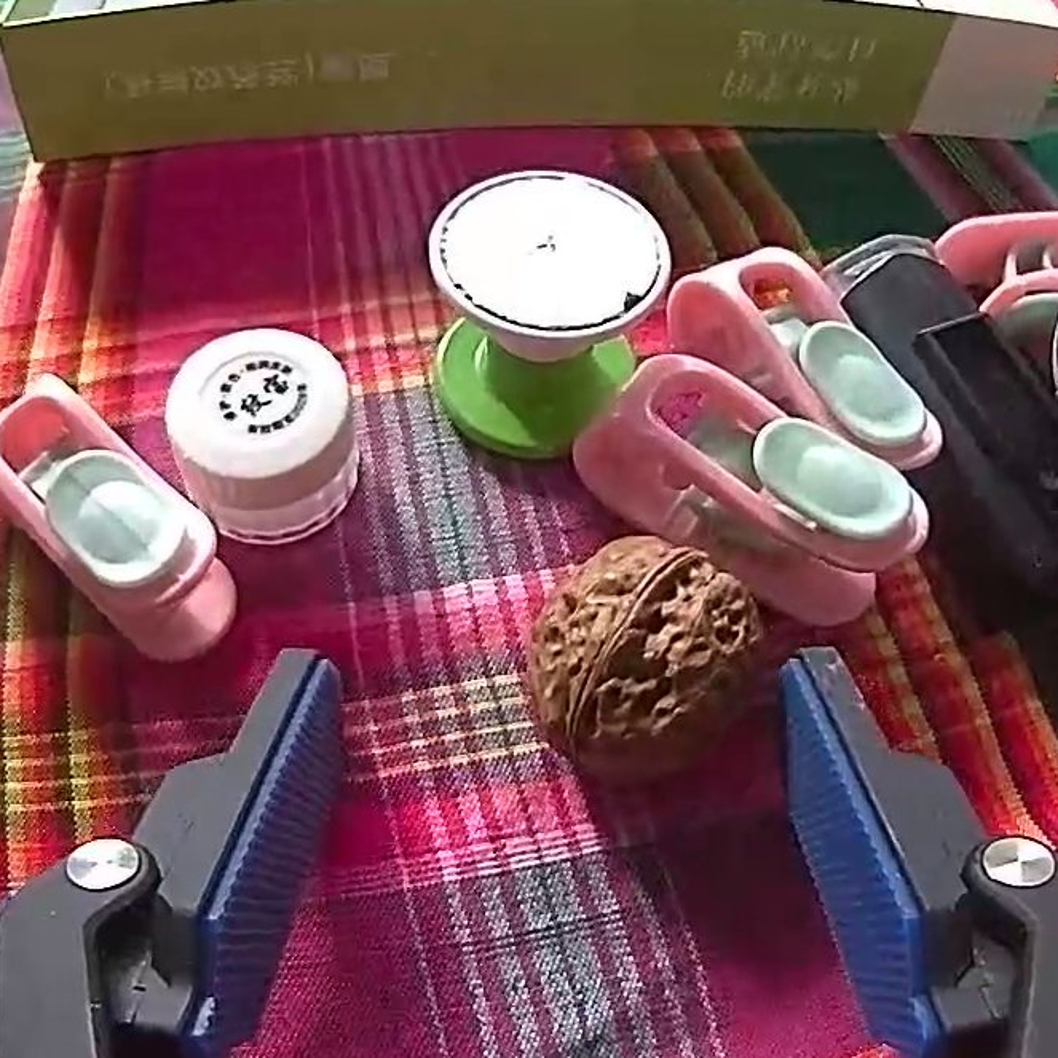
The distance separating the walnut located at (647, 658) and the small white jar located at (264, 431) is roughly 6.0 cm.
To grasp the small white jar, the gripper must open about 2.6 cm.
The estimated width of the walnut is 2.9 cm.
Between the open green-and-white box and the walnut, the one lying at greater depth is the open green-and-white box.
